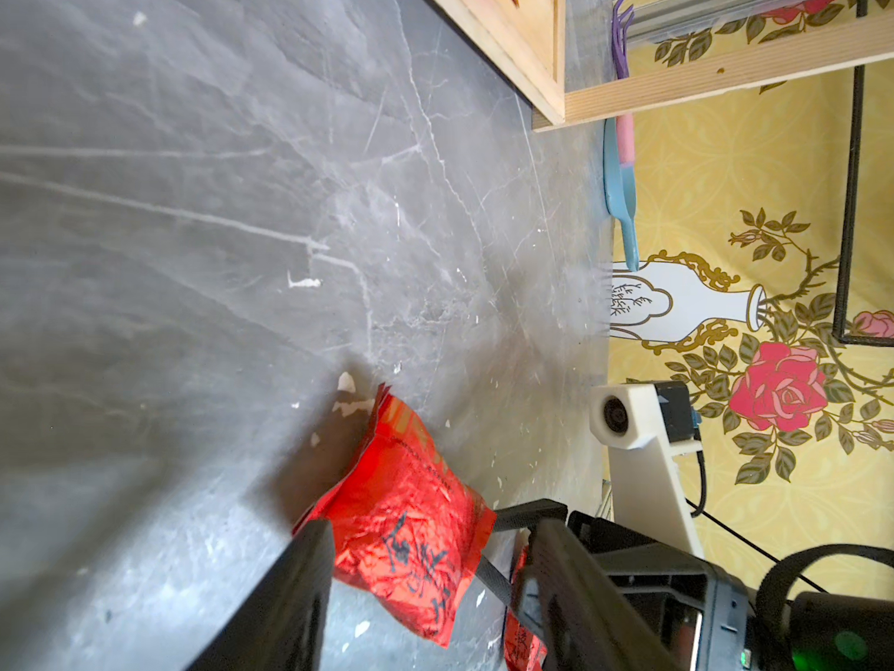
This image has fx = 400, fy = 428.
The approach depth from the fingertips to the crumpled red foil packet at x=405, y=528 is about 0.030 metres.
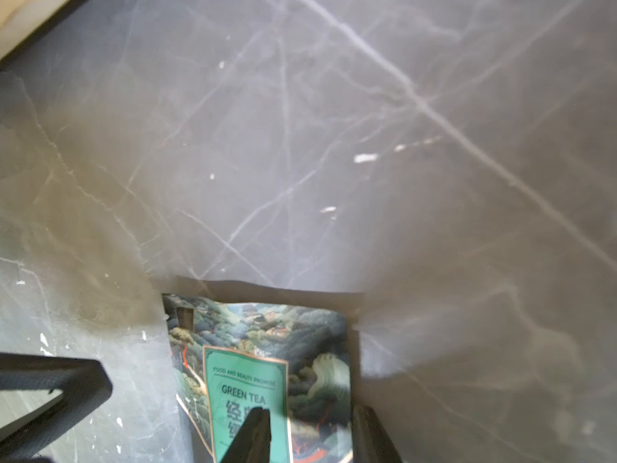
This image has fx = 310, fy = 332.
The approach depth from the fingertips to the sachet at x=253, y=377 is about 0.022 metres.
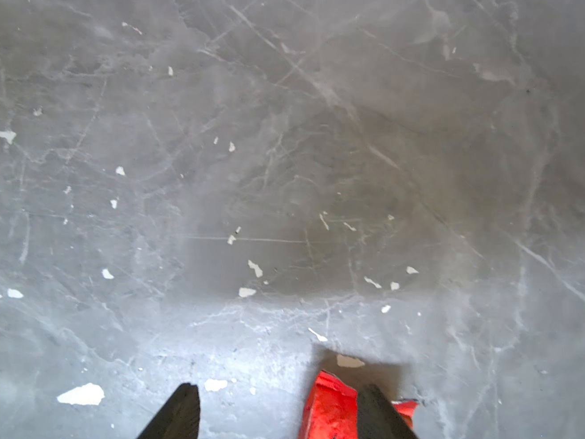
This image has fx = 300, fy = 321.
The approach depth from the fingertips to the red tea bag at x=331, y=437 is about 0.032 metres.
